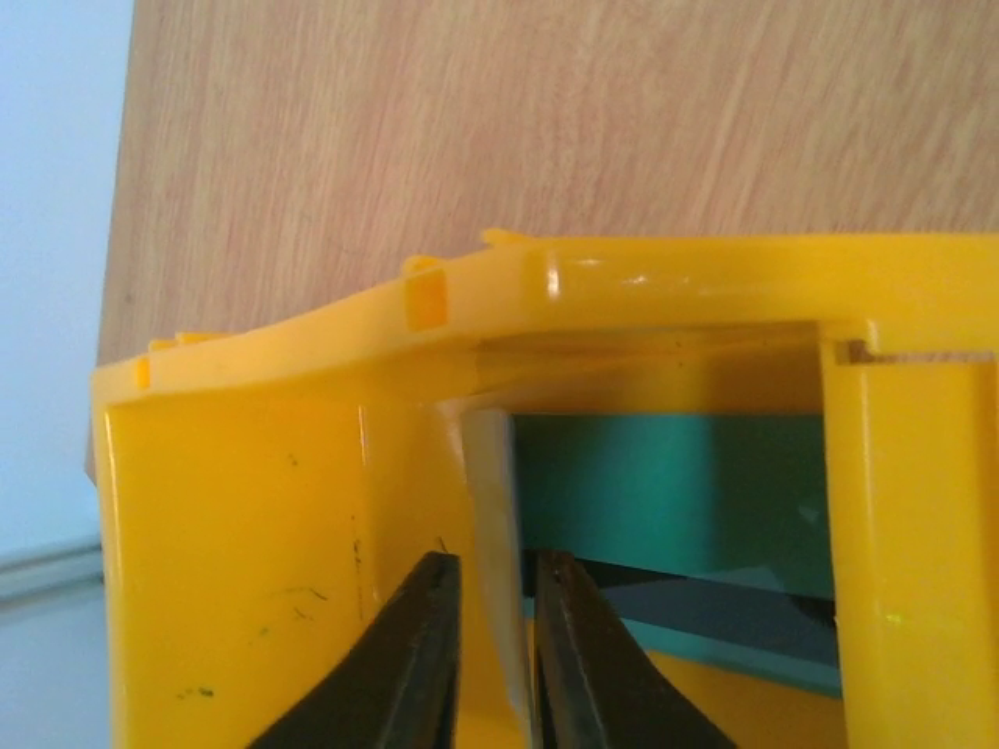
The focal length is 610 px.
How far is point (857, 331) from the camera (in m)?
0.071
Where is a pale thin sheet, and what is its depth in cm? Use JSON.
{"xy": [486, 500], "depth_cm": 16.5}
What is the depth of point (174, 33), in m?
0.294
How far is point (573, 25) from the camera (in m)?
0.150
